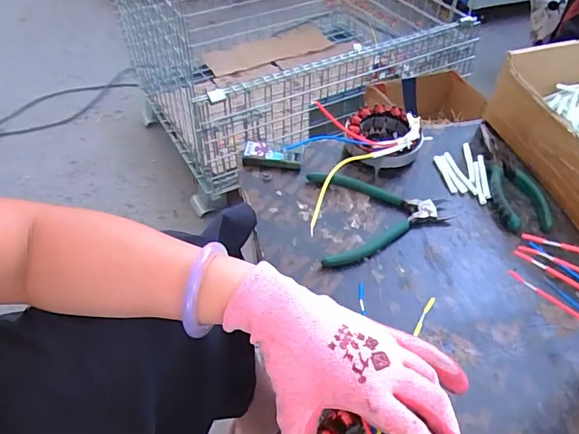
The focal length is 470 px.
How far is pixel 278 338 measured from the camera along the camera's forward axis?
303 millimetres

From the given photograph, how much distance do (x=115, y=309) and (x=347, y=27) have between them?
1.68 metres

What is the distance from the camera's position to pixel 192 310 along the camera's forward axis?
0.34 meters

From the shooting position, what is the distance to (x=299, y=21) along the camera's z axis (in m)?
1.73

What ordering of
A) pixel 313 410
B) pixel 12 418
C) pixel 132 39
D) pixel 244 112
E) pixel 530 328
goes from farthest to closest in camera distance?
pixel 132 39 > pixel 244 112 > pixel 530 328 > pixel 12 418 > pixel 313 410

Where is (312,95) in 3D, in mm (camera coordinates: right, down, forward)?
(56, -294, 1136)

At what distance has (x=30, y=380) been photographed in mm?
357

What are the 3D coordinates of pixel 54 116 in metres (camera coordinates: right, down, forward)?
(-0.801, -0.343, 1.608)

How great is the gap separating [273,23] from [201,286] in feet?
5.13

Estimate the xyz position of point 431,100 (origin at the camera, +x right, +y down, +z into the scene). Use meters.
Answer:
(0.369, -0.303, 1.226)

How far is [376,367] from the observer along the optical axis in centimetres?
29.9

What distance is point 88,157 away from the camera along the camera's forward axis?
4.806 feet

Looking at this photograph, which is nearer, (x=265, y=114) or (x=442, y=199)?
(x=442, y=199)

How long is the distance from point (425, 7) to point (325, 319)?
135.2 centimetres

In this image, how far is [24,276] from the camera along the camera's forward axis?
0.34m

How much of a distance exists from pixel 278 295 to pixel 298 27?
1.60 meters

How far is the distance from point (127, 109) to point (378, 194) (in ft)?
4.24

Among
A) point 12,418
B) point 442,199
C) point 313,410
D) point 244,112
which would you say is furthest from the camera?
point 244,112

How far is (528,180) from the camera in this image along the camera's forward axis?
1.716 ft

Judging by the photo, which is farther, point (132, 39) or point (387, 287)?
point (132, 39)

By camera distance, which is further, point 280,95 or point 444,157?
point 280,95

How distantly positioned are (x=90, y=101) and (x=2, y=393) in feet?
4.93

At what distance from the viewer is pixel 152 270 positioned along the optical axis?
0.34 meters
